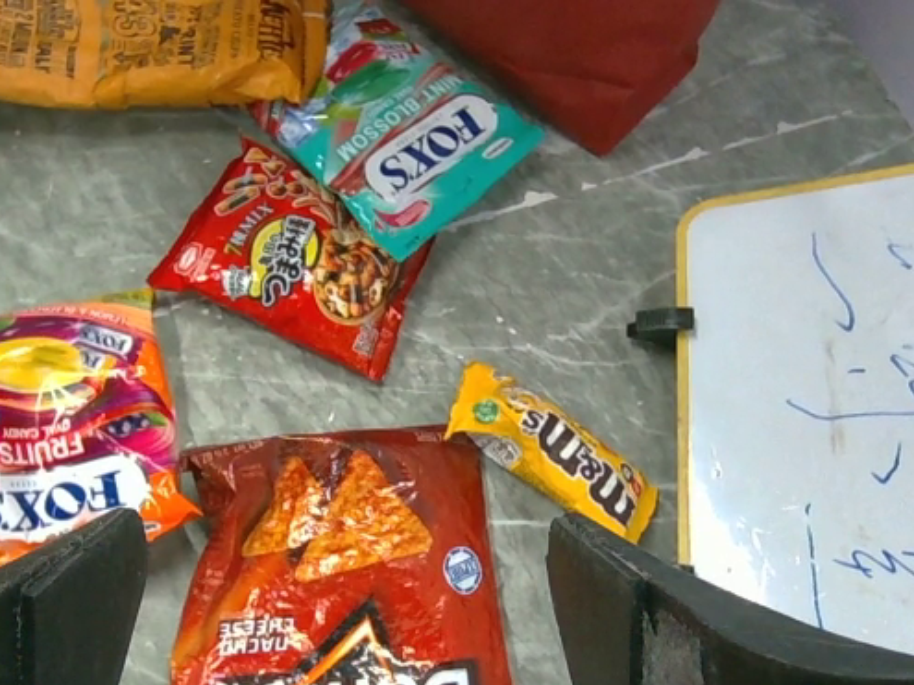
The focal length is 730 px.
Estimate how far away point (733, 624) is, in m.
0.09
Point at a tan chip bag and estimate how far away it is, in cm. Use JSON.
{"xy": [54, 54], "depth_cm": 42.7}
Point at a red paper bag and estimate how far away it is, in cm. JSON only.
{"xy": [591, 63], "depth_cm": 41.7}
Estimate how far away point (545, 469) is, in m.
0.39
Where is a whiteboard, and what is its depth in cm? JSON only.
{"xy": [813, 377], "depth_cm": 37.8}
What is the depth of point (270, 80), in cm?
43.0
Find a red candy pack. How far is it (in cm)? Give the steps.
Location: (272, 248)
Opposite edges: (196, 211), (405, 299)
Size in pixels = sqrt((405 - 196)**2 + (299 - 211)**2) = 227 px
Real size ~ 13.1 cm
Distance from the camera = focal length * real size / size in pixels = 730 * 13.1 / 227 = 42.1 cm
